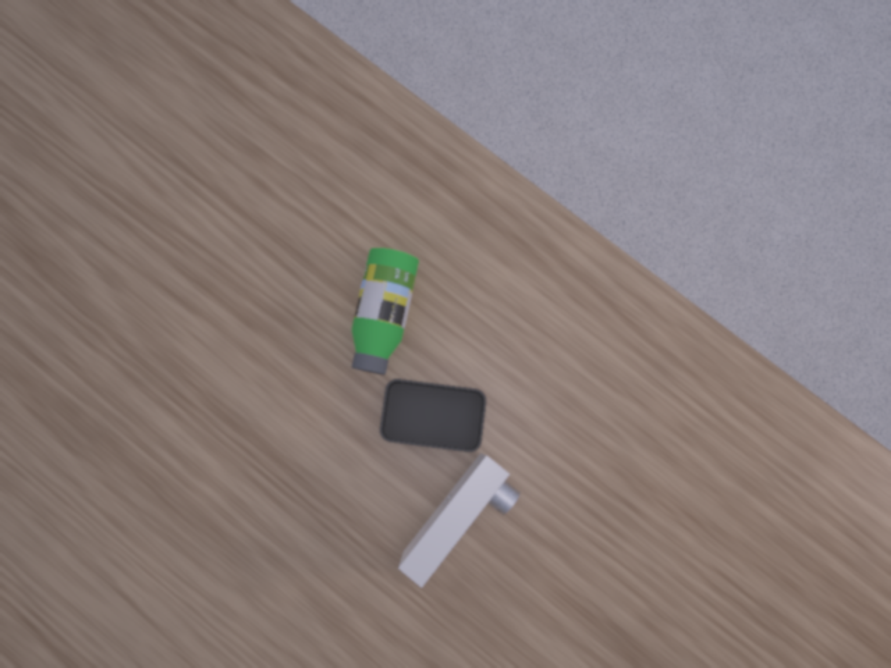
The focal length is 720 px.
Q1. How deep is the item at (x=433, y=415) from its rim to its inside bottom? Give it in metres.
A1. 0.02 m.

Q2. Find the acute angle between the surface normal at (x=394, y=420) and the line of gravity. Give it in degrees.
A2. 0°.

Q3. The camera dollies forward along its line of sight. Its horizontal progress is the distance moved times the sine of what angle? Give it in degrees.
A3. 8°.

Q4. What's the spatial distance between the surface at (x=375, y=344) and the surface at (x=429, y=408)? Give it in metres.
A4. 0.08 m.

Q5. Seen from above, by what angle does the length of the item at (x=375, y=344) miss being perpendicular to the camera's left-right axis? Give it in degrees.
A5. 9°.

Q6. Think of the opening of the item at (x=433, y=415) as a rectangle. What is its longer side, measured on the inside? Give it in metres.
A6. 0.08 m.

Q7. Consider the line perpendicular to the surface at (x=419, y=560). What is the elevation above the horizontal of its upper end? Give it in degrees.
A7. 90°.

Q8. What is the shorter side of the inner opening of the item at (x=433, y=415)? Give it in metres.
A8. 0.05 m.

